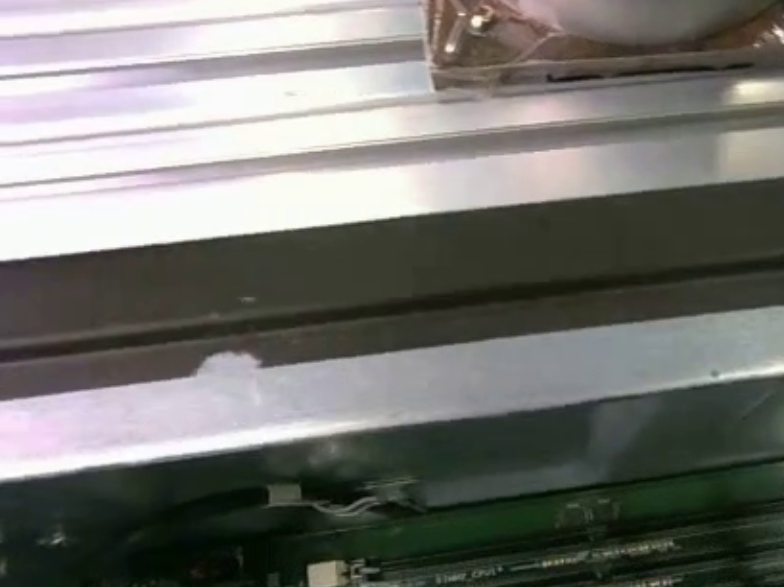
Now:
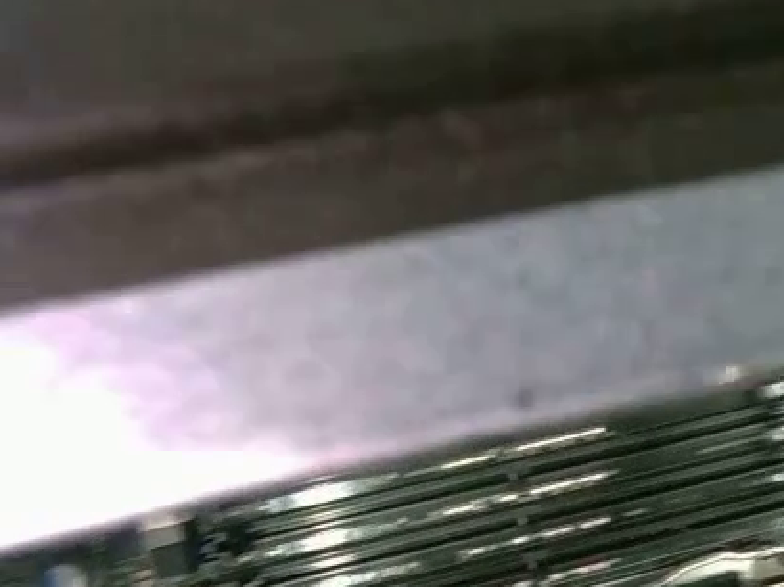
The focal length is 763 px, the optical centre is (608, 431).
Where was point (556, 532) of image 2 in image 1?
out of view
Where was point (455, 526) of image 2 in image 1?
out of view
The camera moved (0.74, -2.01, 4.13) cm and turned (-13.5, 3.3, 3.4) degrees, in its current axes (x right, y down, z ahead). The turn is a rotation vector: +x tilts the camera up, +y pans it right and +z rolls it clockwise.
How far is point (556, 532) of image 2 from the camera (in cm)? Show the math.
Same point in image 1: out of view, so can't triangulate
Depth by eye ≈ 17.5 cm
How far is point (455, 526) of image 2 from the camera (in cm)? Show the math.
Same point in image 1: out of view, so can't triangulate
Depth by eye ≈ 17.1 cm
